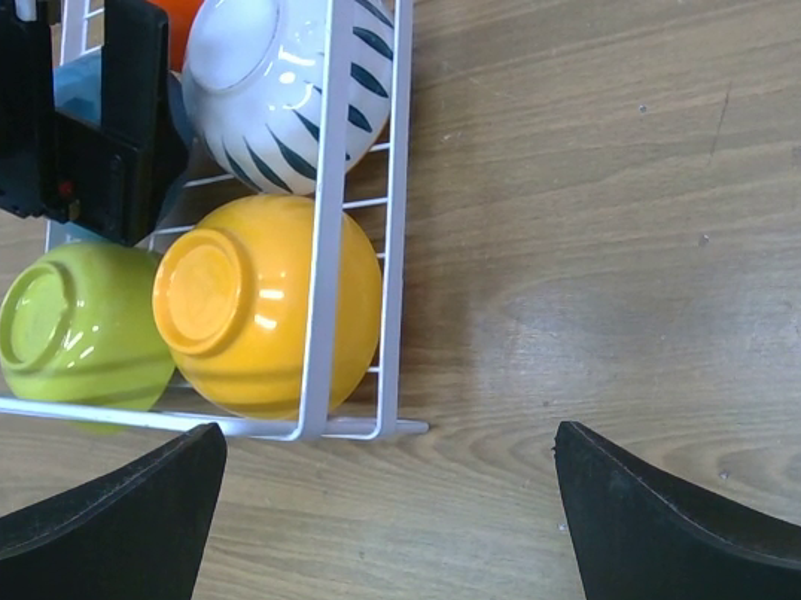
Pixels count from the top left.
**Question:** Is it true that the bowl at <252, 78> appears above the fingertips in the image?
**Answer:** yes

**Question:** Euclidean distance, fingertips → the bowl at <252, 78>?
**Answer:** 17.7 centimeters

